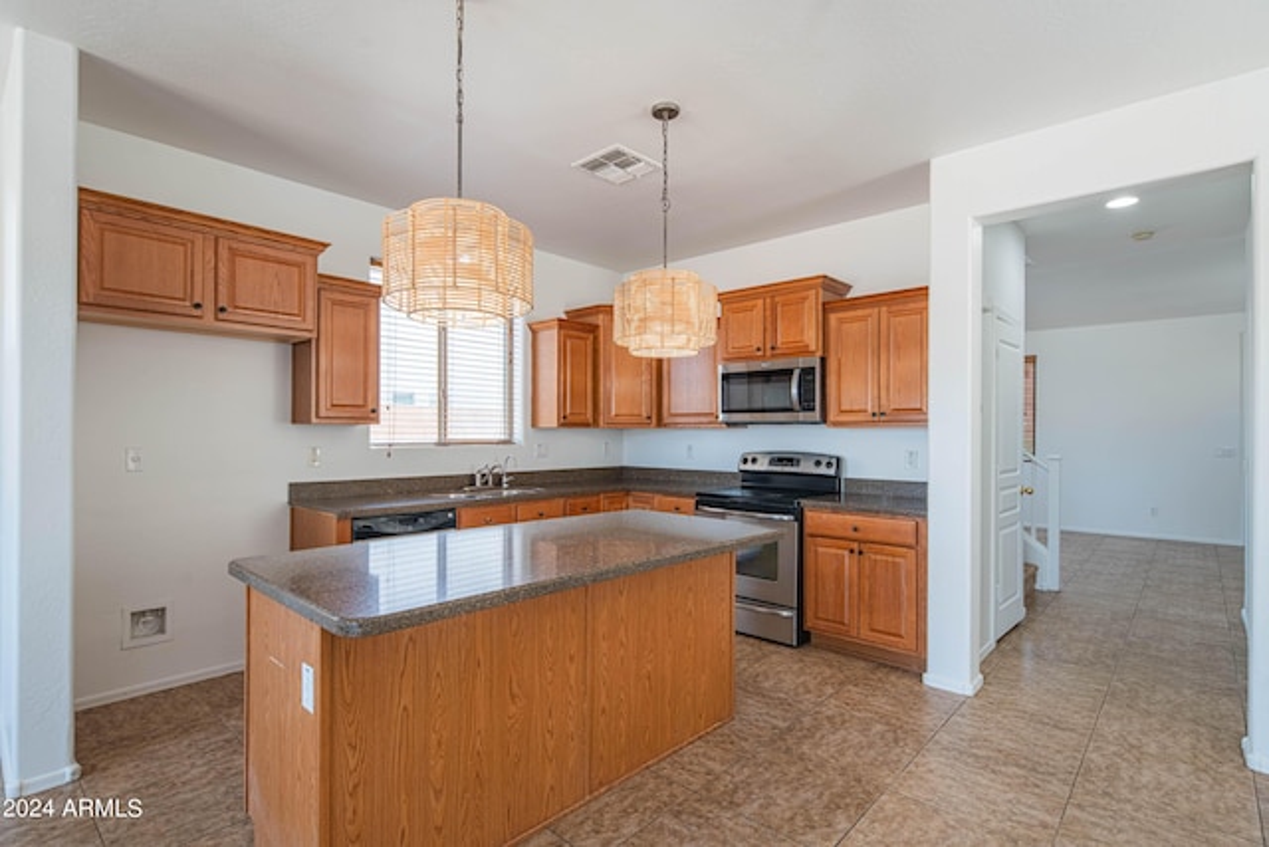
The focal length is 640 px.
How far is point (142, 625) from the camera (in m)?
3.275
